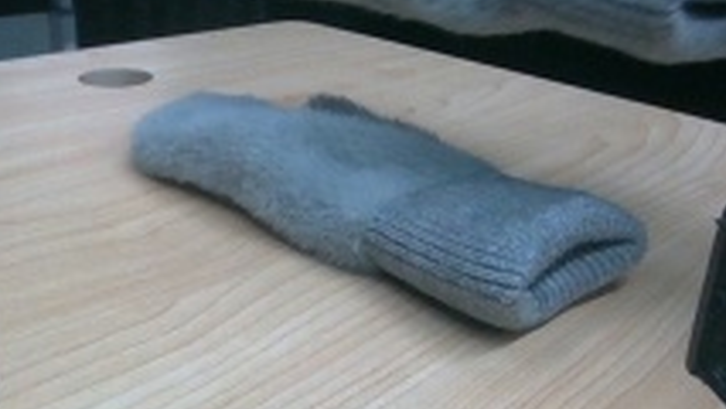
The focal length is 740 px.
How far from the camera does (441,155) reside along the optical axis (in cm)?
30.9

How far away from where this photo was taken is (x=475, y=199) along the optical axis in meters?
0.257

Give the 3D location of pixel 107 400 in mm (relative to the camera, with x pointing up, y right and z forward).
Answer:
(-54, -70, 195)

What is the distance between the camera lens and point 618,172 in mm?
394

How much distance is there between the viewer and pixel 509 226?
0.240 meters

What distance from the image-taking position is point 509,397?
216 mm

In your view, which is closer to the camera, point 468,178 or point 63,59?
point 468,178

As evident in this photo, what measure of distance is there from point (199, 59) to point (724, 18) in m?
0.395

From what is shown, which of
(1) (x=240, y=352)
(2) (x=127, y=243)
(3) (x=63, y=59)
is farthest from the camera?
(3) (x=63, y=59)

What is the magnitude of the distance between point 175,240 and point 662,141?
297mm

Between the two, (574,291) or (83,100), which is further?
(83,100)

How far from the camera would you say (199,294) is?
0.250 metres

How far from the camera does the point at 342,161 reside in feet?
0.957

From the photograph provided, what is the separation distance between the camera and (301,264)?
0.278m

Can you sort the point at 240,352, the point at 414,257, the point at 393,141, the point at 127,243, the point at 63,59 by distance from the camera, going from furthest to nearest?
1. the point at 63,59
2. the point at 393,141
3. the point at 127,243
4. the point at 414,257
5. the point at 240,352

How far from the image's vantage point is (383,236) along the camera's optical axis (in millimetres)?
255

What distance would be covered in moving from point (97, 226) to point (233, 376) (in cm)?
11.2

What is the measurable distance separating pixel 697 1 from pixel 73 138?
0.292m

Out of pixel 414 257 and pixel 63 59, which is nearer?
pixel 414 257

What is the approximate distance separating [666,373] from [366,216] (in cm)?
10.5

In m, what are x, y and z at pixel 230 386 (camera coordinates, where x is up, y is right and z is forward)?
(-0.052, -0.038, 0.207)

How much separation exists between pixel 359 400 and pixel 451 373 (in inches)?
1.27

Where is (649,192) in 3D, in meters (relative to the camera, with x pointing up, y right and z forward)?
(0.006, 0.134, 0.371)
